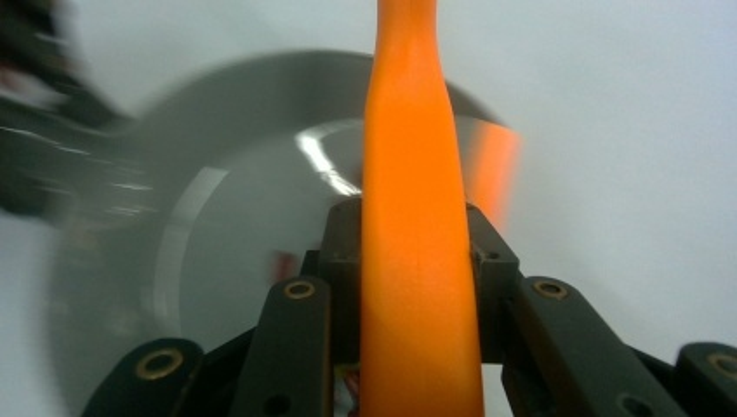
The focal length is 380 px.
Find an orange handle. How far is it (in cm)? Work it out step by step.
Position in the image: (418, 226)
Edges: (362, 208), (466, 208)
Apparent span = 466 - 362 = 104 px
Physical span ≈ 2.3 cm
Distance from the camera = focal length × physical span / apparent span = 380 × 2.3 / 104 = 8.4 cm
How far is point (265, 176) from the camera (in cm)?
18.3
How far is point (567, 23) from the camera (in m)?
0.203
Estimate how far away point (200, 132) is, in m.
0.178
